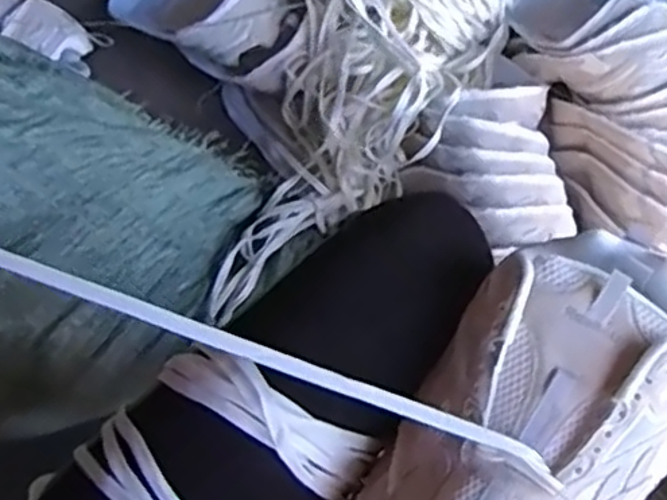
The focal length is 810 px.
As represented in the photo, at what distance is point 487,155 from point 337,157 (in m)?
0.184

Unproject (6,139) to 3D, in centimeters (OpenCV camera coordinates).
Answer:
(-30.6, -10.3, 78.0)

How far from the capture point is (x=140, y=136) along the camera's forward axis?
34.86 inches

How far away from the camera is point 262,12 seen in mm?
958

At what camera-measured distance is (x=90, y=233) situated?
83.1 cm

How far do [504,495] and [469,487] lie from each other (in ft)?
0.060

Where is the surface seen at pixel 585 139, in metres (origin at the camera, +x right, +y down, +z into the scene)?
(0.296, -0.129, 0.937)

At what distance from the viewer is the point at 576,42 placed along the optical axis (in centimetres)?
90.4

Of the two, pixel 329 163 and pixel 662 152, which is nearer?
pixel 662 152

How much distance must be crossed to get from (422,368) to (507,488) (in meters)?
0.089

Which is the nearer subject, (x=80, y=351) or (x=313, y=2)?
(x=80, y=351)

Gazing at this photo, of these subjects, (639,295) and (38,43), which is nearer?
(639,295)

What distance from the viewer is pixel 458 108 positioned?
869mm

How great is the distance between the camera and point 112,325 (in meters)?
0.859

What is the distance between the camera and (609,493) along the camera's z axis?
1.386ft

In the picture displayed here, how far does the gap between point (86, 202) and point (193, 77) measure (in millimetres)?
334

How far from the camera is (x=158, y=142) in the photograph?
89.6cm

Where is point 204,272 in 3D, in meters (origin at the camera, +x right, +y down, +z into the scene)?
(-0.147, 0.027, 0.932)

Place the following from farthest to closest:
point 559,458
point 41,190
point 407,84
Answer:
point 407,84, point 41,190, point 559,458

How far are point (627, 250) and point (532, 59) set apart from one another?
1.850ft

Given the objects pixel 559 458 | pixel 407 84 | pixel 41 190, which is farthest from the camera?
pixel 407 84

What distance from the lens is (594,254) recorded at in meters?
0.440

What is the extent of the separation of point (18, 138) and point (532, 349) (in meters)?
0.574
